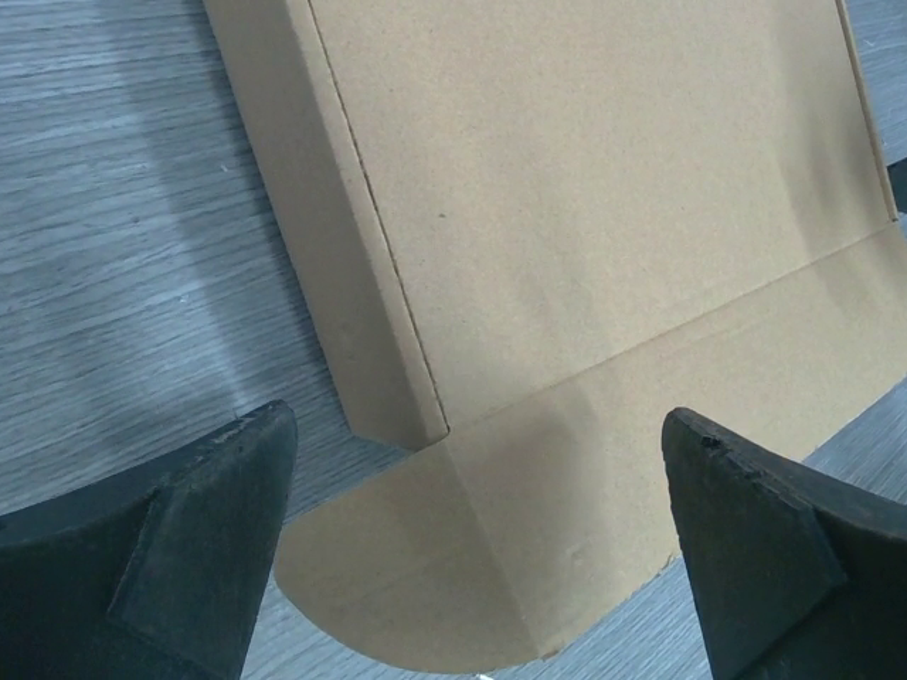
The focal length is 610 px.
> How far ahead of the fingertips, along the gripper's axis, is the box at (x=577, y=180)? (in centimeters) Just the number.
7.0
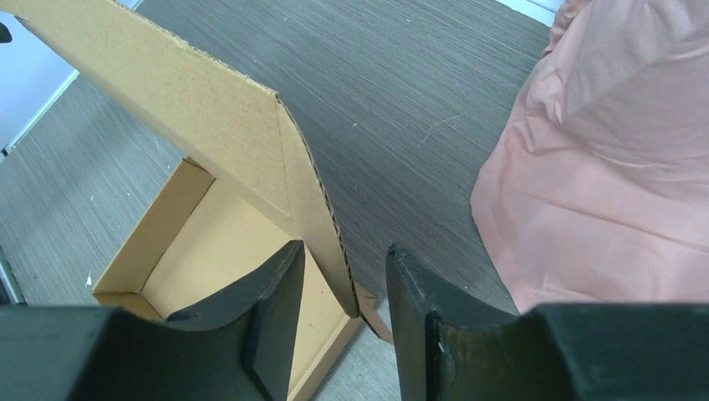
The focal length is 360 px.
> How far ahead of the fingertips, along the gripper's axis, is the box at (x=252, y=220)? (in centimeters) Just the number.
18.0
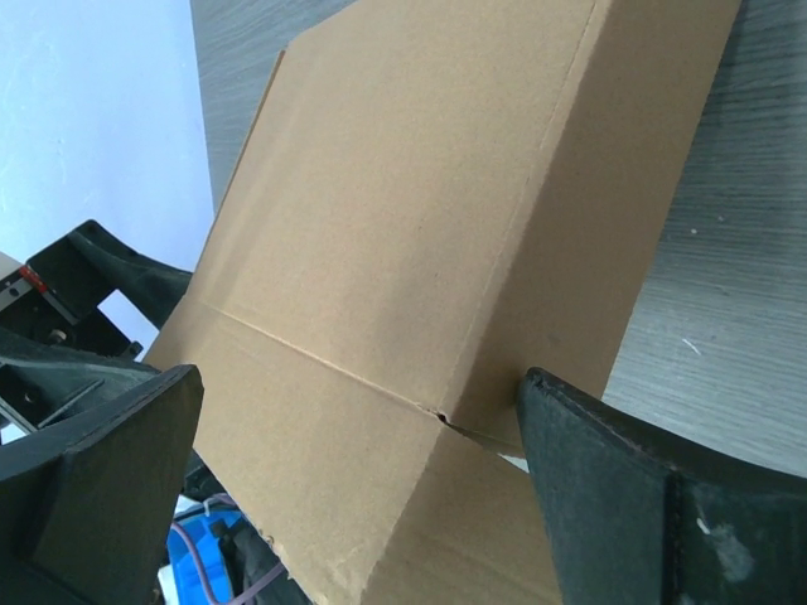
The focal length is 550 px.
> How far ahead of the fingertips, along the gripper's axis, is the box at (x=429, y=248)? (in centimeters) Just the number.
4.0
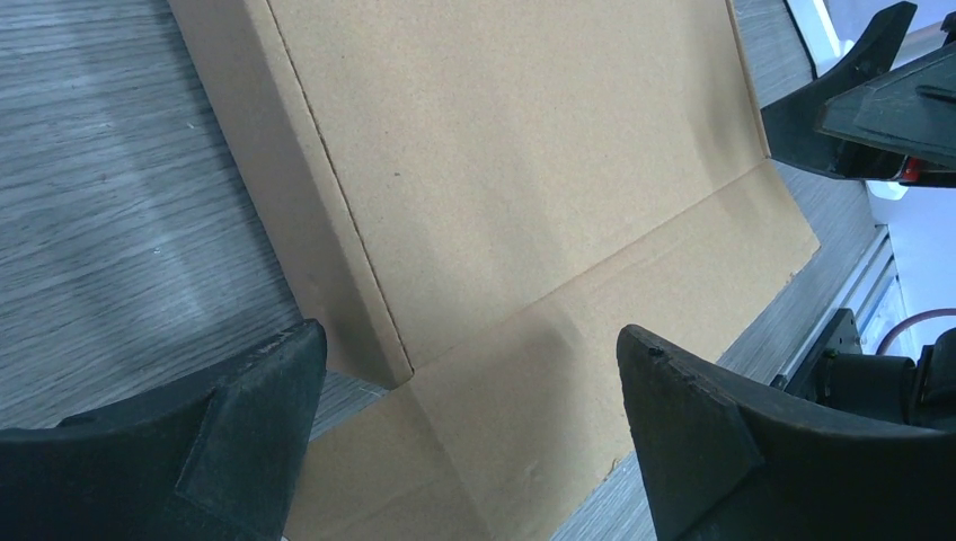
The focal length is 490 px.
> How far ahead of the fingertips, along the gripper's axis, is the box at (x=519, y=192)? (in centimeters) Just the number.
4.0
